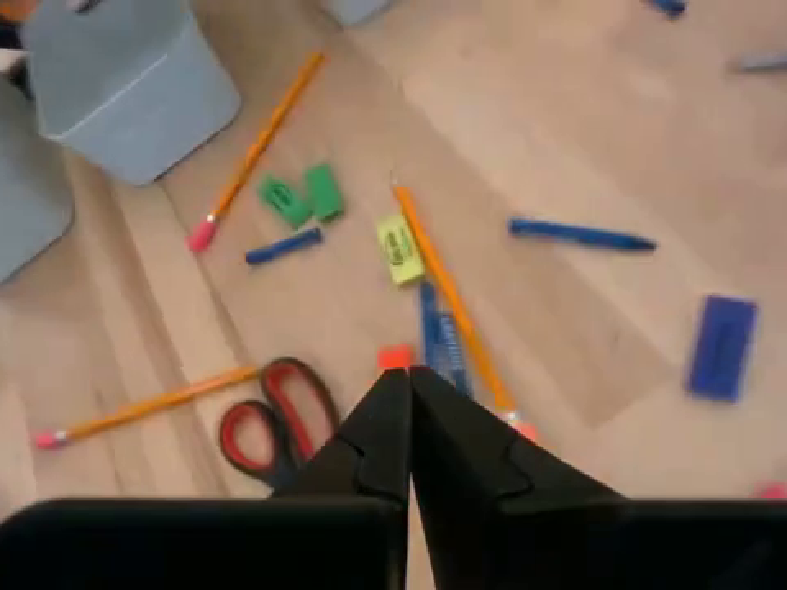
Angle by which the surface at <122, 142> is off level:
85 degrees
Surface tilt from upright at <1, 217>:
5 degrees
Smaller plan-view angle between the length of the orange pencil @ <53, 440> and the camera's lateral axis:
13 degrees
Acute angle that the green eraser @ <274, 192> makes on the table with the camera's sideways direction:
48 degrees
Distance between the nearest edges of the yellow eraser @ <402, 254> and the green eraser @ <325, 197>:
32 millimetres
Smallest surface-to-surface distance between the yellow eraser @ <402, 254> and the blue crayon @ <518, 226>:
52 millimetres
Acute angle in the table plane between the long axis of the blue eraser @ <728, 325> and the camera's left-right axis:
69 degrees
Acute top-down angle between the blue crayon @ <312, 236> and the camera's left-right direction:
12 degrees
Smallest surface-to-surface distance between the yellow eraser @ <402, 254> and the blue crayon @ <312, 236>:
41 millimetres
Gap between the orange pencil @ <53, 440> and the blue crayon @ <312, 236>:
75 millimetres
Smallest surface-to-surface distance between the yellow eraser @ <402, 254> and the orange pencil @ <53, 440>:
103 millimetres
